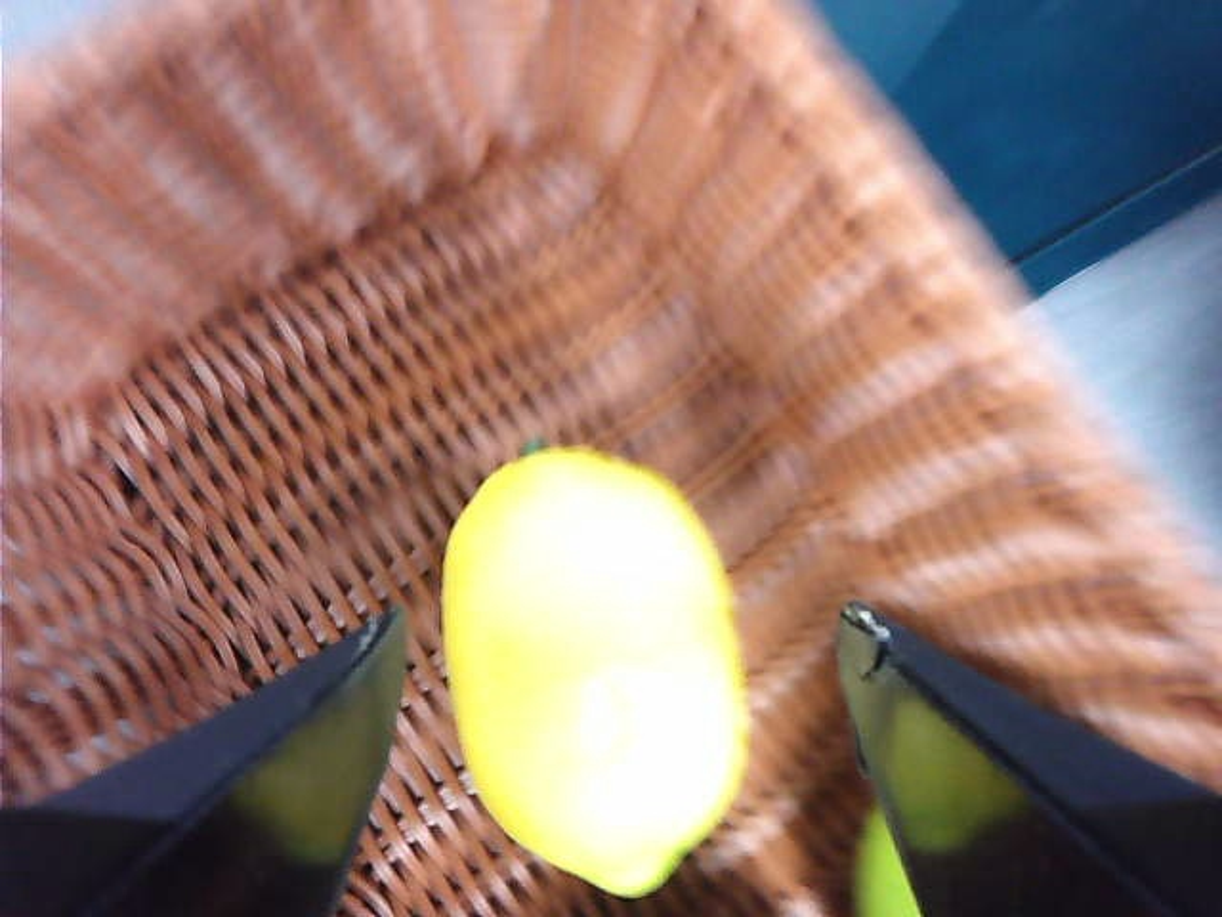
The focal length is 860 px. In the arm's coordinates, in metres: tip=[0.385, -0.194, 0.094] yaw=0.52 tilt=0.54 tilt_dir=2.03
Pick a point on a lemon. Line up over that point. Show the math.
Lemon: at (631, 577)
Spot straight below the gripper: (614, 628)
Gap right in the image ≈ 0.001 m
Gap up in the image ≈ 0.010 m
Image right, in the arm's axes = (cos(yaw), sin(yaw)) = (cos(0.52), sin(0.52)) = (0.868, 0.497)
Image up, in the arm's axes = (-sin(yaw), cos(yaw)) = (-0.497, 0.868)
Move = gap right · image right + gap up · image up = 0.001 · (0.868, 0.497) + 0.010 · (-0.497, 0.868) = (-0.004, 0.009) m
Goal = tip + move = (0.385, -0.194) + (-0.004, 0.009) = (0.381, -0.185) m
Length of the move = √((-0.004)² + 0.009²) = 0.010 m
Lined up to begin with (within 0.02 m)? 0.010 < 0.02, so yes
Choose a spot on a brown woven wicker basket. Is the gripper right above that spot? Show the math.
Brown woven wicker basket: at (337, 249)
Spot straight below the gripper: (614, 628)
Gap right in the image ≈ -0.067 m
Gap up in the image ≈ 0.090 m
Image right, in the arm's axes = (cos(yaw), sin(yaw)) = (cos(0.52), sin(0.52)) = (0.868, 0.497)
Image up, in the arm's axes = (-sin(yaw), cos(yaw)) = (-0.497, 0.868)
Move = gap right · image right + gap up · image up = -0.067 · (0.868, 0.497) + 0.090 · (-0.497, 0.868) = (-0.103, 0.045) m
Goal = tip + move = (0.385, -0.194) + (-0.103, 0.045) = (0.282, -0.149) m
Length of the move = √((-0.103)² + 0.045²) = 0.112 m
Lined up (within 0.02 m)? 0.112 ≥ 0.02, so no
